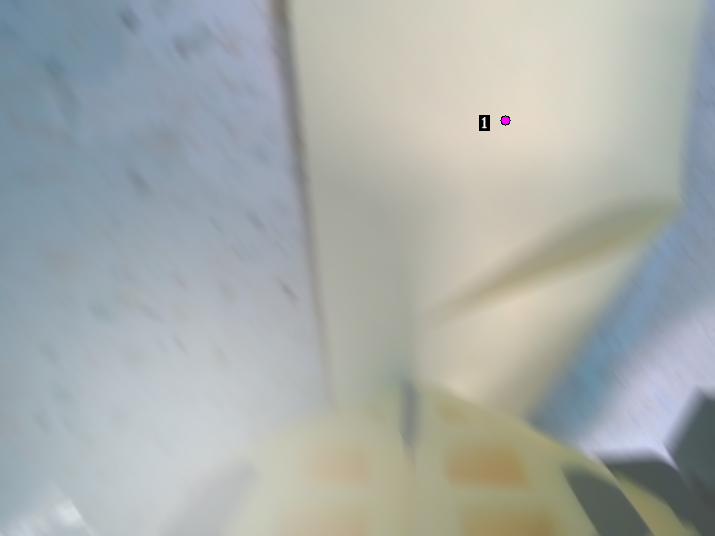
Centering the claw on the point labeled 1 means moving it 0.02 m to the right and 0.05 m up.
